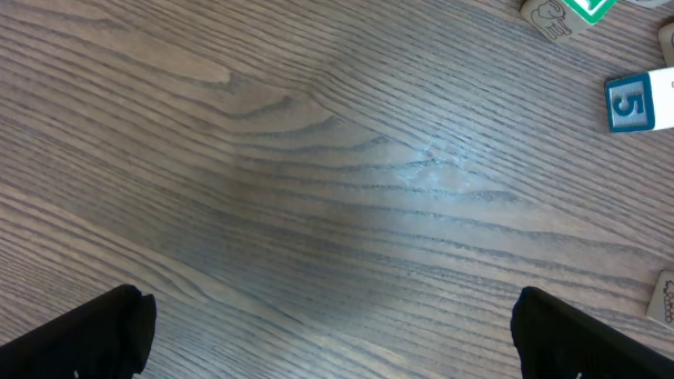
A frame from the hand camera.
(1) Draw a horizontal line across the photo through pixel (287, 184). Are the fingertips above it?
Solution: no
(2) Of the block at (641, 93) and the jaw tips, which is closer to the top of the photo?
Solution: the block at (641, 93)
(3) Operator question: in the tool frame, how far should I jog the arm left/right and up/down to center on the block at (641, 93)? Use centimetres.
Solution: 17 right; 3 up
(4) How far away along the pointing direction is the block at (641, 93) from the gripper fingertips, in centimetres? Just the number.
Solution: 11
